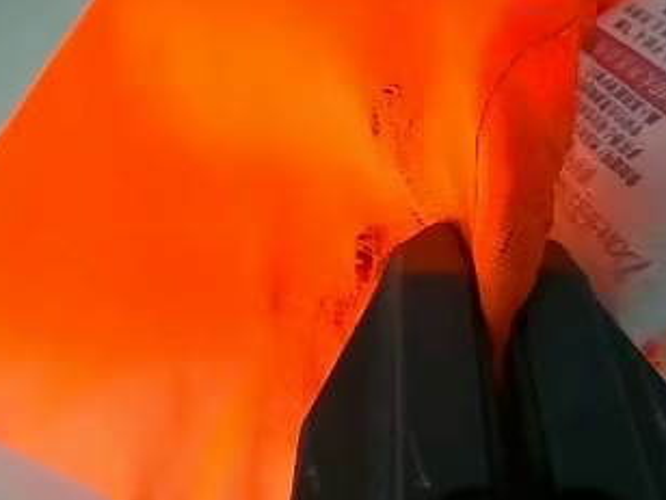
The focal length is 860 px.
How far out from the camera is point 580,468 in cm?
6.2

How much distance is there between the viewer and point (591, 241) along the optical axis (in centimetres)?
10.4

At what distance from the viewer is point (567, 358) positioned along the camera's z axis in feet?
0.23

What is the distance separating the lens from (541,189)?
0.262 feet

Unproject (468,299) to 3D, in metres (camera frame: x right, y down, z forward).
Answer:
(0.012, 0.004, 0.074)

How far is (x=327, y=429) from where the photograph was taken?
0.222ft

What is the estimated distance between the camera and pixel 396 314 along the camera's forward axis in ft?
0.24

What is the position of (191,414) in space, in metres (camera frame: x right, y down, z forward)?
(-0.022, 0.025, 0.137)

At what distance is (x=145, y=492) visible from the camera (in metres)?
0.14

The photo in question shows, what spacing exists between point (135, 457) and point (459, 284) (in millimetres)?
87

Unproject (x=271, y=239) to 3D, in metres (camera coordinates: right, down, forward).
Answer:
(-0.010, -0.002, 0.139)

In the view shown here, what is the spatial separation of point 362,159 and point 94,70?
108mm

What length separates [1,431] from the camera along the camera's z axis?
173 mm

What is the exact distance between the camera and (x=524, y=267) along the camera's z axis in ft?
0.25

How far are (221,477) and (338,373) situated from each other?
68 millimetres
